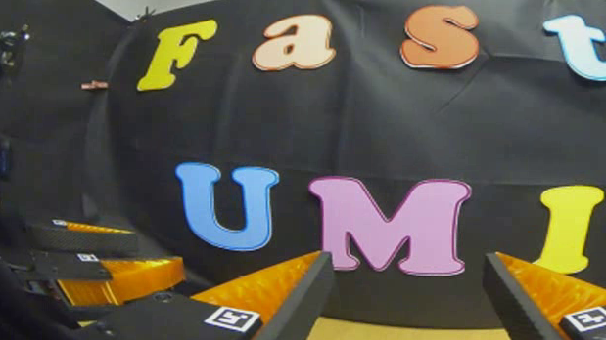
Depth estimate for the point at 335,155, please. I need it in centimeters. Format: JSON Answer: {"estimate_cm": 67.8}
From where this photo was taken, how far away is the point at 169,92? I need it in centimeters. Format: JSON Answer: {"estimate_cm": 85.1}
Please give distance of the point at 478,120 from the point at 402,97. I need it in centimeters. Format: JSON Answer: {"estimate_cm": 18.0}
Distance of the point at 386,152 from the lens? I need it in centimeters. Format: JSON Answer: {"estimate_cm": 62.8}
